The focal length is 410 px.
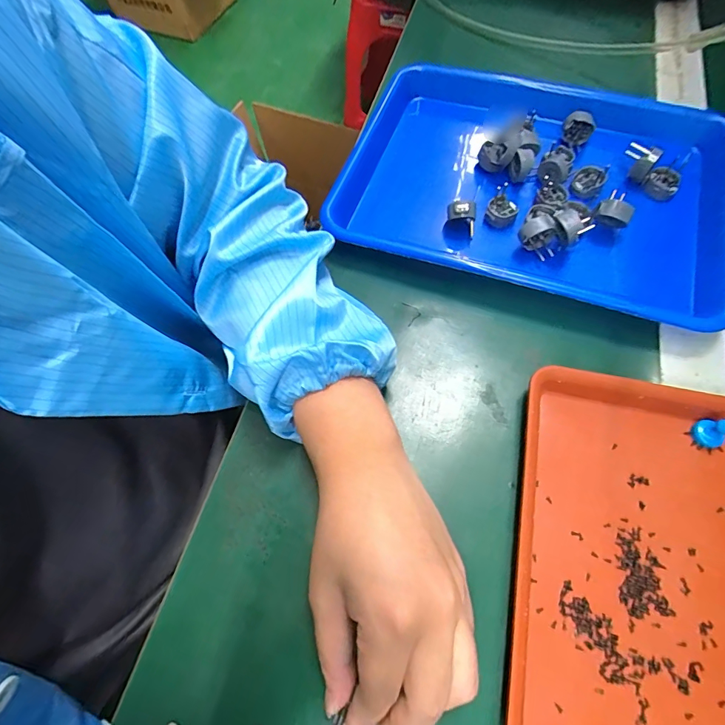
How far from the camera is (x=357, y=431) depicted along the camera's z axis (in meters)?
0.243

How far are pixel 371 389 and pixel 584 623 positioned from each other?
0.612ft

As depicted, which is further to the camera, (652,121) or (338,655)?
(652,121)

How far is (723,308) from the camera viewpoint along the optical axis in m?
0.301

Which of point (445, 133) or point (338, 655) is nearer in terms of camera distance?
point (338, 655)

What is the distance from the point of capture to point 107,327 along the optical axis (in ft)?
0.713

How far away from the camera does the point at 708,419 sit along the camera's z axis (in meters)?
0.287

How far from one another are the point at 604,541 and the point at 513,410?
0.099 m

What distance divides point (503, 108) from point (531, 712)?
20.53 inches

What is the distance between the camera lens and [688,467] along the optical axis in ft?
0.926

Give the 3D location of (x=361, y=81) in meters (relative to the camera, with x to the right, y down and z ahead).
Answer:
(-0.004, -0.966, 1.424)

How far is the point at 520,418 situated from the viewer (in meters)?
0.304

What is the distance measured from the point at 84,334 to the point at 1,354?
0.034 m

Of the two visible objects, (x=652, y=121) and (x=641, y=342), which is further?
(x=652, y=121)

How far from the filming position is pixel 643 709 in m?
0.227

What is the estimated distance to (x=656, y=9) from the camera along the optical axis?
1.813 feet

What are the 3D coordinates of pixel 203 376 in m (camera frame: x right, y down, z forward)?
(-0.121, 0.010, 0.315)

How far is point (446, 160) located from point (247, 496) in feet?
1.487

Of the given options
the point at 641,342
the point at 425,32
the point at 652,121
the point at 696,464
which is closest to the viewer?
the point at 696,464

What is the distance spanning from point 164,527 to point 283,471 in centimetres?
12.6

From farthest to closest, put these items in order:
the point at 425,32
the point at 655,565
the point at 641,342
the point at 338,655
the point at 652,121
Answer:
1. the point at 425,32
2. the point at 652,121
3. the point at 641,342
4. the point at 655,565
5. the point at 338,655

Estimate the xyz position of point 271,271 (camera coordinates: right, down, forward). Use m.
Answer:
(-0.062, -0.062, 0.281)

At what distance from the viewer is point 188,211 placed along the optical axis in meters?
0.277
